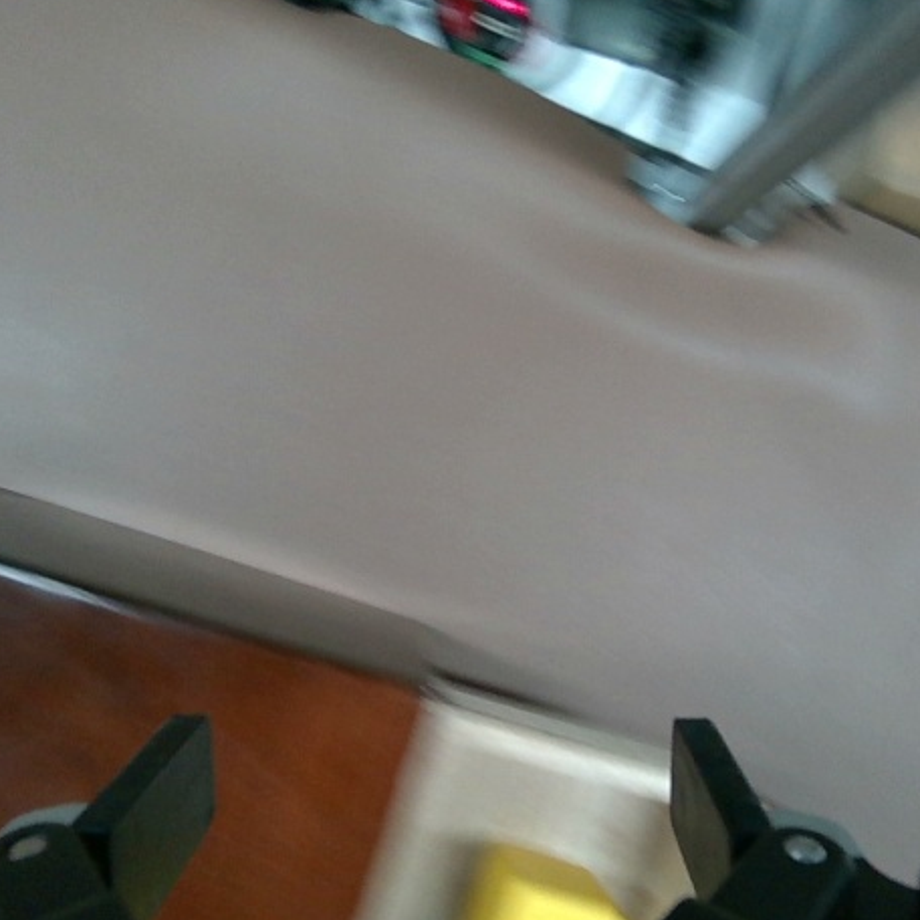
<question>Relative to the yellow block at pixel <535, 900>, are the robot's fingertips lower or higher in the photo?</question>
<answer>higher</answer>
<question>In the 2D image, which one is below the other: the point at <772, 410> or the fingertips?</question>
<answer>the fingertips</answer>
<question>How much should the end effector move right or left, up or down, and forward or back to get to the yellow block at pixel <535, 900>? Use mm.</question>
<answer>right 30 millimeters; down 143 millimeters; forward 161 millimeters</answer>
